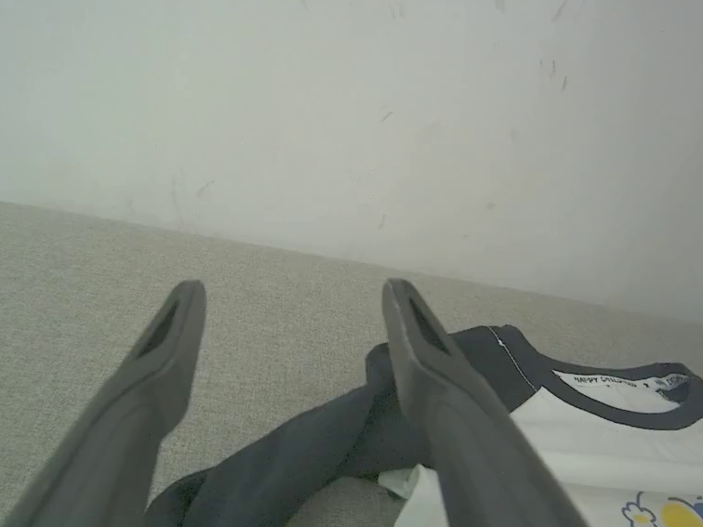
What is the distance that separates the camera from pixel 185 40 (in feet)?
1.48

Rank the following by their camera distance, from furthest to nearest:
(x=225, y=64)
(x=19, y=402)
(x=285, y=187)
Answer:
(x=285, y=187) → (x=225, y=64) → (x=19, y=402)

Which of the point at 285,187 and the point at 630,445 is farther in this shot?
the point at 285,187

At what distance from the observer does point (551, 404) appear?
0.31m

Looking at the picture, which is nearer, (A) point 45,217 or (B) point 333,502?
(B) point 333,502

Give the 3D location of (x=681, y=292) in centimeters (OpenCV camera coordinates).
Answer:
(45.9, 3.9, 67.2)

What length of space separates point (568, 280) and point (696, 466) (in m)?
0.39

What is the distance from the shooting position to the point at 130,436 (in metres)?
0.07

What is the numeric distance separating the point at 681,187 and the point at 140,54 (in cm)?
65.7

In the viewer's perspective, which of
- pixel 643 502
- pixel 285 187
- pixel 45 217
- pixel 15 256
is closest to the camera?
pixel 643 502

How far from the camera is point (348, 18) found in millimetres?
451

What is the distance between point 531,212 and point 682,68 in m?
0.22

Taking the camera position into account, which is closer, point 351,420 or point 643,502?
point 351,420

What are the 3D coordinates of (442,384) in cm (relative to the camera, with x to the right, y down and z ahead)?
(1.5, 2.0, 8.0)

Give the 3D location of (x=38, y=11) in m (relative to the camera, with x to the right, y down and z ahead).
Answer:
(-0.328, -0.264, 0.425)

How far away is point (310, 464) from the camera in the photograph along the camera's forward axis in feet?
0.67

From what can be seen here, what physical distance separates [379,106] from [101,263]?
33.0 cm

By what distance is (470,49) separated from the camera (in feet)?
1.56

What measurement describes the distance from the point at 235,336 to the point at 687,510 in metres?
0.27

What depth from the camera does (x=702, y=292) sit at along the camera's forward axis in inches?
26.56

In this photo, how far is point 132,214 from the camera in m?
0.56

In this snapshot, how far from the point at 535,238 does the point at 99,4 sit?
0.58m

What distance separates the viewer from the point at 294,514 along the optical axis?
0.21 m
